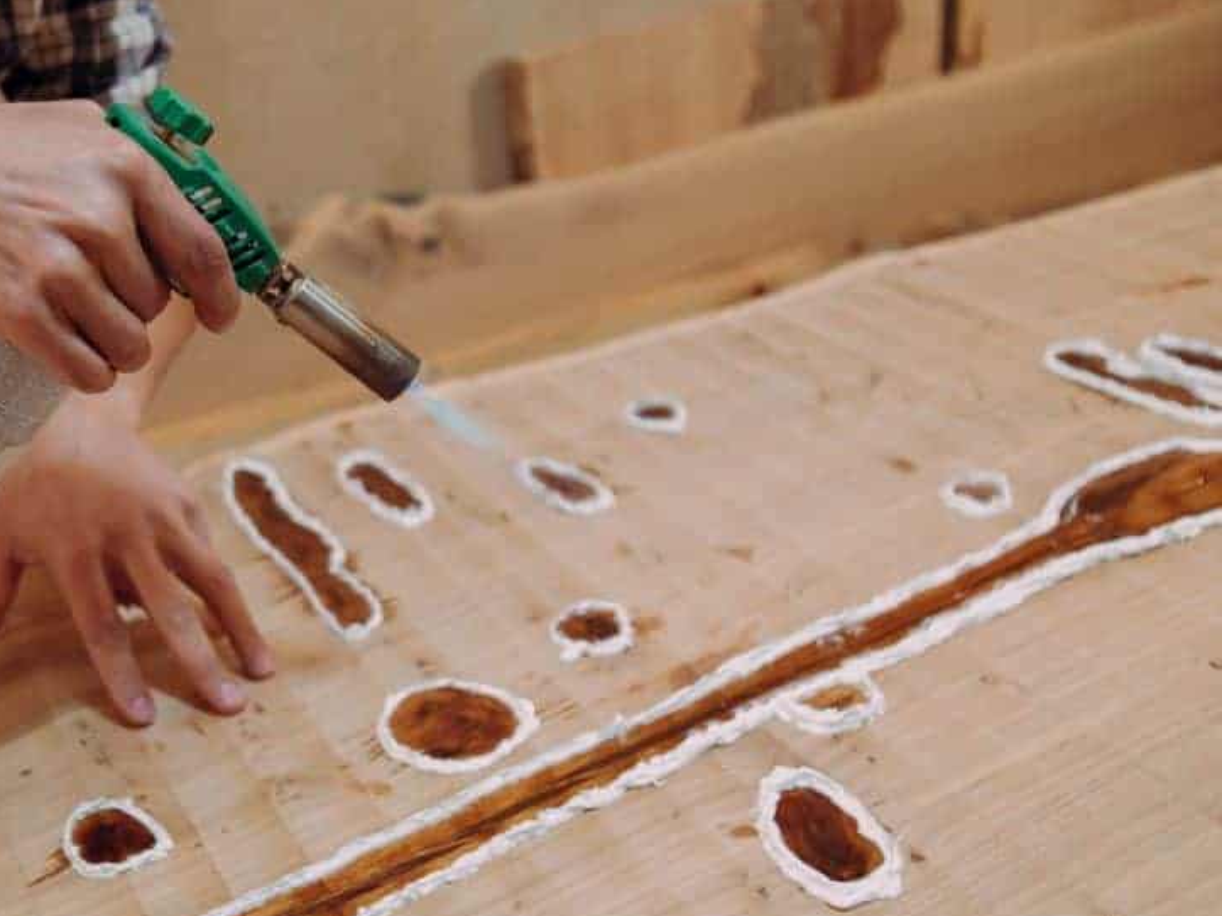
Query: From the camera's point of view, which is nearer: the metal torch nozzle at [340, 332] or the wooden plank at [724, 68]?
Result: The metal torch nozzle.
Query: How broad is the metal torch nozzle at [340, 332]?
Result: 2.2 centimetres.
Query: depth from camera for the green torch handle at [201, 179]
Result: 95.2 centimetres.
Query: How long is the metal torch nozzle at [340, 332] physically?
Result: 7.7 centimetres.
